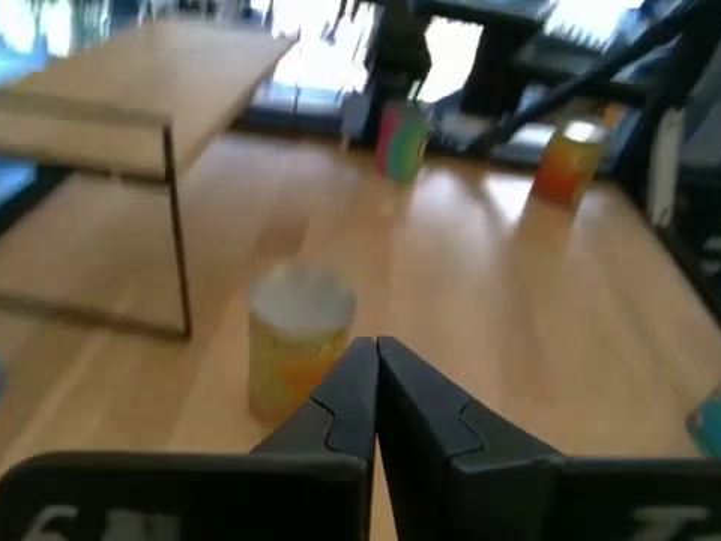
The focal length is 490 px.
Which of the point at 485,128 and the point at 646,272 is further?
the point at 485,128

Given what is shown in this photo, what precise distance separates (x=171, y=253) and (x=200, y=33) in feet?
0.920

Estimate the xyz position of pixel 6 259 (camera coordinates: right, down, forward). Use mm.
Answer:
(-330, -11, 427)

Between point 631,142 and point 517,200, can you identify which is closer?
point 517,200

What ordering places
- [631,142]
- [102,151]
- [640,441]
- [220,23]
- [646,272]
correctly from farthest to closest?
[631,142]
[220,23]
[646,272]
[640,441]
[102,151]

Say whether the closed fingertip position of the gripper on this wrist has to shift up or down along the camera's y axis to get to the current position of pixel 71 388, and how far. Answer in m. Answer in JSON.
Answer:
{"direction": "down", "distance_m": 0.065}

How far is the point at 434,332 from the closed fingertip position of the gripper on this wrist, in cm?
33.2

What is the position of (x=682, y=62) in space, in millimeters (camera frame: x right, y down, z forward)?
(416, -270, 660)

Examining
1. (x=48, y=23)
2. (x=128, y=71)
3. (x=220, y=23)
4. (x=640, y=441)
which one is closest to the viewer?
(x=640, y=441)

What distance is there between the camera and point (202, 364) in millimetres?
369

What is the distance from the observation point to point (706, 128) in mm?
1563

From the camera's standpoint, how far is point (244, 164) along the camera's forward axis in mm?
631

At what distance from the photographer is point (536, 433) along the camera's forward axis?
36.6 cm

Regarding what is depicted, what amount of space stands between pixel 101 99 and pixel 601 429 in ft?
1.532

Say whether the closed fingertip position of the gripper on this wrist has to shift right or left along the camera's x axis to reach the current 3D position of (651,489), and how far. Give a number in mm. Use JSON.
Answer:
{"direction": "right", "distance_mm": 19}

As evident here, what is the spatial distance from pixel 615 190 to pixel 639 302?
0.887 ft

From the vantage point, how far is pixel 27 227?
46.7 cm

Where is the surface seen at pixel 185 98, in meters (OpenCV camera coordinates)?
(-0.149, -0.146, 0.402)

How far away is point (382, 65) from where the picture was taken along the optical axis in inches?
25.81

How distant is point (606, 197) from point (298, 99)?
48.5cm

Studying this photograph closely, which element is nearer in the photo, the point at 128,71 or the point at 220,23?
the point at 128,71

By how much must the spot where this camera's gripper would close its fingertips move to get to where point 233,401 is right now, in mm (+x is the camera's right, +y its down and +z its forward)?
(-95, 75, 236)

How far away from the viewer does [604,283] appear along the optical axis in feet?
1.745

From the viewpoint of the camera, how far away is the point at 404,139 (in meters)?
0.629

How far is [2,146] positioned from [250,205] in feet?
0.917

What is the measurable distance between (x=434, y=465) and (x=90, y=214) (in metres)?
0.536

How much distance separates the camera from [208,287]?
43.8 centimetres
